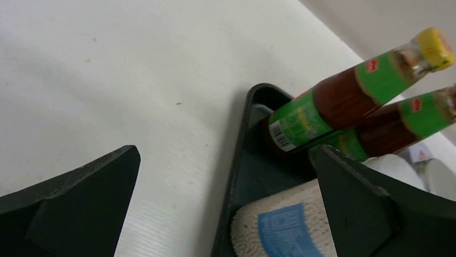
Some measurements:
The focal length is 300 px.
Question: would 20 centimeters of forward travel leave the gripper short of the yellow-capped bottle at column 406, row 121
(Y/N)
Answer: N

Question: What's the left-right separation from the fingertips to the yellow-capped bottle at column 406, row 121?
Answer: right by 16.1 centimeters

